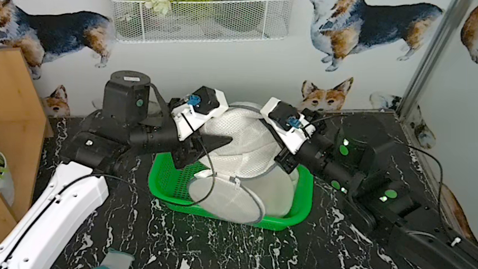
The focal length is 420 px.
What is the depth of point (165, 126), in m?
0.640
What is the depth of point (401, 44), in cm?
111.4
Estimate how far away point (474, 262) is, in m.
0.481
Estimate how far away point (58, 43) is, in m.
1.086
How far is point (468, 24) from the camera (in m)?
1.011
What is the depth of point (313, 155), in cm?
63.6
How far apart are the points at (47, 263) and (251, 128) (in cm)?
40.2
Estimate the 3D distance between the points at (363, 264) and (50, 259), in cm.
72.6
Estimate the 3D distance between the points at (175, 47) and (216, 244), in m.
0.521
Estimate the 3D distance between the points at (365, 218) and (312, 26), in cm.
65.6
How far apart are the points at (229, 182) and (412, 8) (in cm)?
68.9
